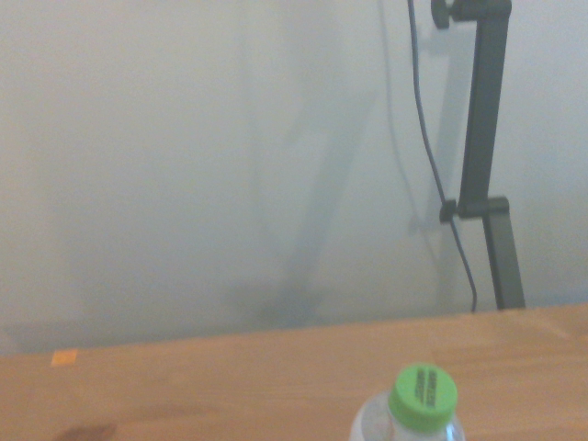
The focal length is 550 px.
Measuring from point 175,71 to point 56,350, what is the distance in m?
0.538

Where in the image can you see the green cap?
(423, 398)

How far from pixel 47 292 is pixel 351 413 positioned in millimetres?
558

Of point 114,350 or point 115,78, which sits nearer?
point 114,350

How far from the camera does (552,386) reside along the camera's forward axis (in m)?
0.489

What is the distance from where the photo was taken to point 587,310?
1.826 feet

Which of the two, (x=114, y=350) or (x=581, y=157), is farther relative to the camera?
(x=581, y=157)

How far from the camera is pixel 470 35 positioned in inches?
25.26

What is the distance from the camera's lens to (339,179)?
29.54 inches

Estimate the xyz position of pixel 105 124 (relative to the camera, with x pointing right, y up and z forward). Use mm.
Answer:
(-223, 123, 669)

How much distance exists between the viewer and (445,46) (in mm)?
646

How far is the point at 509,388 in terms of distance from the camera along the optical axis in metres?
0.487

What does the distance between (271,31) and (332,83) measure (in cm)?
9.4

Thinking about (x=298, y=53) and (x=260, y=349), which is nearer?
(x=260, y=349)

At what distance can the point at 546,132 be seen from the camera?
746mm

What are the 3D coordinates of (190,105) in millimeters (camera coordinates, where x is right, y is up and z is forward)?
(-120, 145, 663)

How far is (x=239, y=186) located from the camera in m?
0.742

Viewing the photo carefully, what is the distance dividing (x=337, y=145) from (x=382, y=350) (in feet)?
0.979
